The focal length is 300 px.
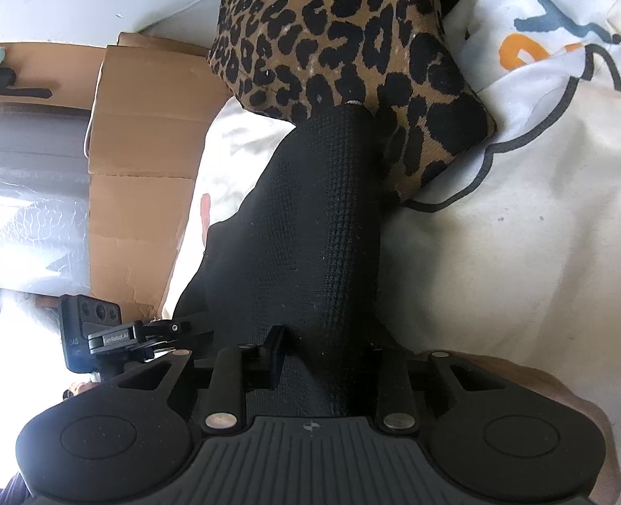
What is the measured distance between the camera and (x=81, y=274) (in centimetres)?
65.2

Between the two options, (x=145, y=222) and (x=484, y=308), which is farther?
(x=145, y=222)

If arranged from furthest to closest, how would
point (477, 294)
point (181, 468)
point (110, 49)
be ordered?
point (110, 49), point (477, 294), point (181, 468)

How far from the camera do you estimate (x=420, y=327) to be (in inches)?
4.68

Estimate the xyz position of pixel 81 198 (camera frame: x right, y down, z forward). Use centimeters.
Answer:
(-50.4, -12.3, 51.8)

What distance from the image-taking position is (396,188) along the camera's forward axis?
123mm

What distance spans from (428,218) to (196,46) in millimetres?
395

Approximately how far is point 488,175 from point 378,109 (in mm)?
65

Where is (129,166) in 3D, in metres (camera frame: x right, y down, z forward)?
(-0.302, -0.146, 0.425)

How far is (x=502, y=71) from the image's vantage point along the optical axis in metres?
0.091

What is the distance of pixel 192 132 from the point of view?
427 millimetres

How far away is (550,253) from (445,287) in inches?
1.78

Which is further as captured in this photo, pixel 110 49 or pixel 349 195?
pixel 110 49

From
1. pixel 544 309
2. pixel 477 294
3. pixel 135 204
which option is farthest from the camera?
pixel 135 204

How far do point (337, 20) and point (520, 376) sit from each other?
183 mm

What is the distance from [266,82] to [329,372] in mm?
172

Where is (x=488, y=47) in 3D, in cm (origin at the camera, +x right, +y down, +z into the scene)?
(7.9, -9.3, 9.5)

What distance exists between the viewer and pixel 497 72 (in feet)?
0.304

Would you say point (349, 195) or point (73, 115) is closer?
point (349, 195)

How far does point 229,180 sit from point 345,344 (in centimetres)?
28.8

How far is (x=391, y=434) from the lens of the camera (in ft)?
0.166

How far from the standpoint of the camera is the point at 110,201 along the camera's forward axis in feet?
1.563

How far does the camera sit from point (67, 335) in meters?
0.219
